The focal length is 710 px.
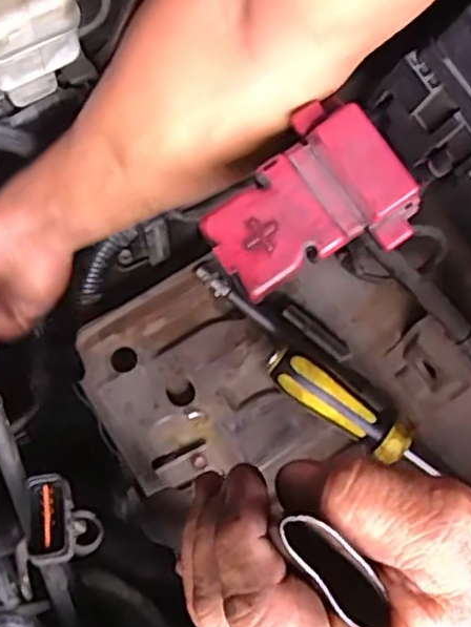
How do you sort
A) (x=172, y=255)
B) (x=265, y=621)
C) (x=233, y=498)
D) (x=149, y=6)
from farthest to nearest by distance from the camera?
(x=172, y=255)
(x=149, y=6)
(x=233, y=498)
(x=265, y=621)

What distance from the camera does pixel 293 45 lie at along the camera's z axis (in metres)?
0.329

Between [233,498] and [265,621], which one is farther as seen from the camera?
[233,498]

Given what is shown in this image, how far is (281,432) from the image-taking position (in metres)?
0.515

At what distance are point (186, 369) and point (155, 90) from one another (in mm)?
226

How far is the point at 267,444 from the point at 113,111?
0.255 metres

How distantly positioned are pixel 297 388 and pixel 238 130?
202 millimetres

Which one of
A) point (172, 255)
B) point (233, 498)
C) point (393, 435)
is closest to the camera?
point (233, 498)

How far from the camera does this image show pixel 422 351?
1.615 feet

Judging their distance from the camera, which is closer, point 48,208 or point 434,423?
point 48,208

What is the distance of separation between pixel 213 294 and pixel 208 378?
63 mm

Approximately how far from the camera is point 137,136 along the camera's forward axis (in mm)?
382

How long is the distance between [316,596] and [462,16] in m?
0.266

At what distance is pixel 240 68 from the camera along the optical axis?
34.5 cm

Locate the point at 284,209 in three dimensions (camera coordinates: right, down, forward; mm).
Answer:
(23, -50, 338)

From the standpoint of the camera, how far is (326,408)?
1.642ft

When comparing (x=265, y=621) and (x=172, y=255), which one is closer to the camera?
(x=265, y=621)

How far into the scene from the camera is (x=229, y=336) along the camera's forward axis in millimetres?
538

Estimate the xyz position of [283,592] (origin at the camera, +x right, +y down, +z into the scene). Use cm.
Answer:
(1.4, 8.2, 22.2)

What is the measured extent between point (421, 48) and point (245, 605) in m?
0.283

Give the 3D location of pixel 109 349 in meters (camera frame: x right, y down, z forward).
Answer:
(-0.094, 0.026, 0.530)

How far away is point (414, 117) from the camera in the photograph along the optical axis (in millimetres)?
399

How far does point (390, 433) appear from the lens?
49.5 centimetres
